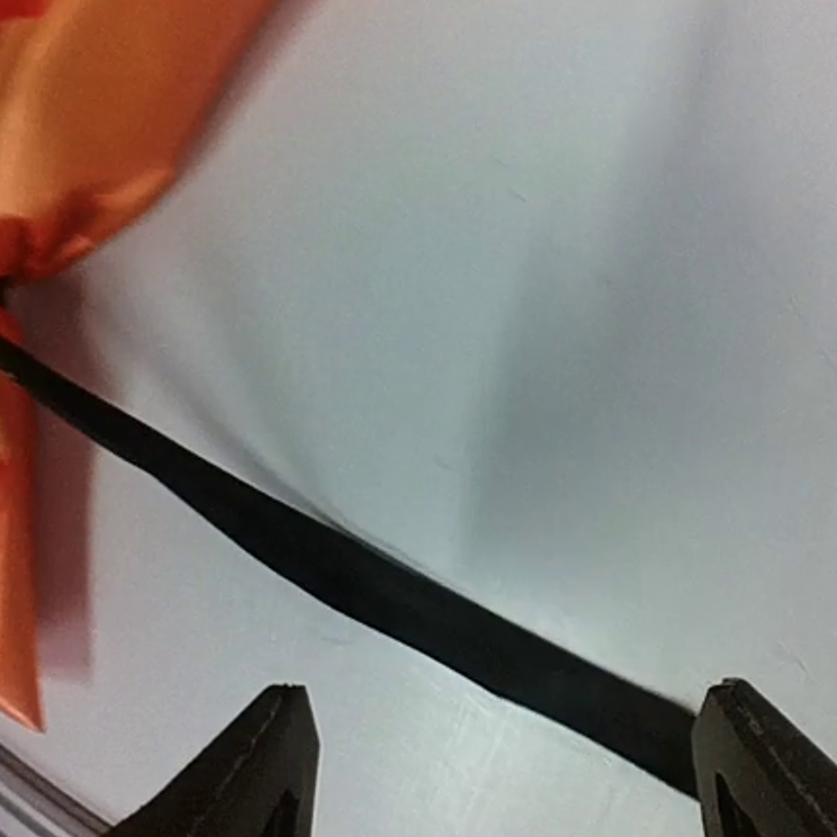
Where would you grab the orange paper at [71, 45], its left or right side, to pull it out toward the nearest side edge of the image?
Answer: left
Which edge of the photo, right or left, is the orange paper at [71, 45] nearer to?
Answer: left
